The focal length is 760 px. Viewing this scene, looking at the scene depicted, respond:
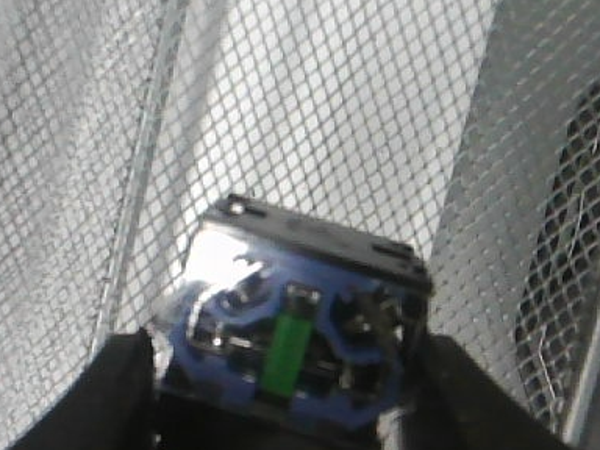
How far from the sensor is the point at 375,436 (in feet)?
0.36

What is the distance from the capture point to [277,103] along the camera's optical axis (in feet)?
0.84

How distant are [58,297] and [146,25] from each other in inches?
3.84

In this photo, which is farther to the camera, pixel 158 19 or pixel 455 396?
pixel 158 19

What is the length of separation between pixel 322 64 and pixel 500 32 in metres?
0.06

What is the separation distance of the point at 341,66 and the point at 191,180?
2.50 inches

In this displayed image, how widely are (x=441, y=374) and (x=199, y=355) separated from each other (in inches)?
1.32

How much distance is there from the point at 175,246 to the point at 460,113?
10.5cm

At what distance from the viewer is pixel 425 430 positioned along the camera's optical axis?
0.331 feet

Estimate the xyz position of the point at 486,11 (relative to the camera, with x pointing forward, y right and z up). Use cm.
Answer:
(24.9, 6.0, 6.9)

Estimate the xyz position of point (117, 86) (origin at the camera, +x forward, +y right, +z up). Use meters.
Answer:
(0.257, -0.062, 0.047)

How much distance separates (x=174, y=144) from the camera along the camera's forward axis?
260 mm

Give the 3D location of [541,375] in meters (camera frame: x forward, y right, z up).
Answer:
(0.228, 0.071, -0.044)

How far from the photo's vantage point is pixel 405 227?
0.842ft

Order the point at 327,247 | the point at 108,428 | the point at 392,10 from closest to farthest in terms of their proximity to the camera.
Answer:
the point at 108,428 < the point at 327,247 < the point at 392,10

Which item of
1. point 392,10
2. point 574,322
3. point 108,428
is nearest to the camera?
point 108,428

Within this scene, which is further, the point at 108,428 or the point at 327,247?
the point at 327,247

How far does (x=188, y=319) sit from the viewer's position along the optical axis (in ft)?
0.36

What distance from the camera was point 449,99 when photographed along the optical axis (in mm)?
252

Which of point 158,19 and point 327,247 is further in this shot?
point 158,19

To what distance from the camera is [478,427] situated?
8.8 cm

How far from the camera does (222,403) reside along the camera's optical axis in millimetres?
107

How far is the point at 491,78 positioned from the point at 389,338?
0.538 feet
